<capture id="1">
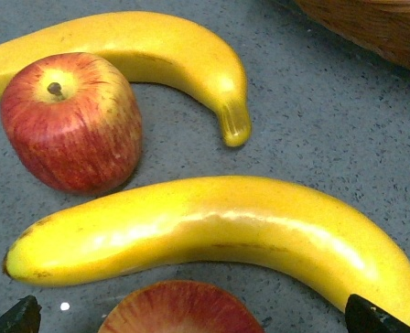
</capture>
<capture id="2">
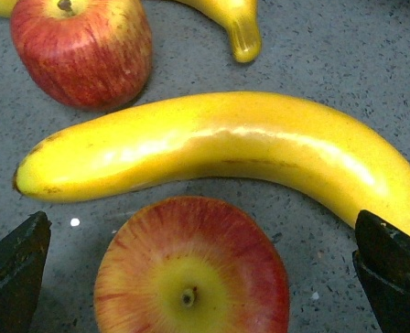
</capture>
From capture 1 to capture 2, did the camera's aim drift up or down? Down.
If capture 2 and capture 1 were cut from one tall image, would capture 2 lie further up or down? Down.
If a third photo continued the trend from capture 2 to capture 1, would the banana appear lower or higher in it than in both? Lower.
